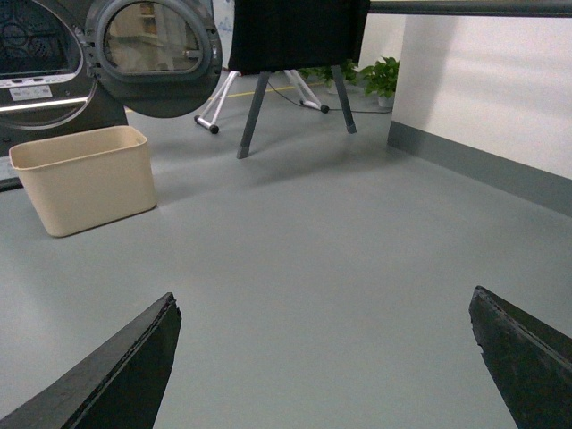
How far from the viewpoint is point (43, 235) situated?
3.479ft

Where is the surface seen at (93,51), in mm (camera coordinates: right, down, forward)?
(-578, -501, 1055)

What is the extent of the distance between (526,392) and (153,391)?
86mm

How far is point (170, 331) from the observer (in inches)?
3.65

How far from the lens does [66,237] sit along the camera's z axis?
105.3 cm

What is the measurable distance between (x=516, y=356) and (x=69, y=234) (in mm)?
1207

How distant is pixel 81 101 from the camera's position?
4.339 ft

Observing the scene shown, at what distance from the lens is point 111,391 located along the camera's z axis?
6.8 centimetres

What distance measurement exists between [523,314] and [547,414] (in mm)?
21

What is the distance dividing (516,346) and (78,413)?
91 mm

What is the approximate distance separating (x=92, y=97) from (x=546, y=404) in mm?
1549

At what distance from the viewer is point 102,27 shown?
102.9 cm

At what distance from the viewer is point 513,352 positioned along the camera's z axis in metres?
0.082

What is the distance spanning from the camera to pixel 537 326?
0.080 meters

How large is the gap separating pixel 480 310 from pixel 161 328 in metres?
0.082

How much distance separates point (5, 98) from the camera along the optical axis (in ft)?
3.972

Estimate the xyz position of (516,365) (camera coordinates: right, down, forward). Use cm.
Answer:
(5.3, 3.4, 8.2)

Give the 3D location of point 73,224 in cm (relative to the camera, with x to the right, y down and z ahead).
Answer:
(-63.6, 1.8, 105.6)
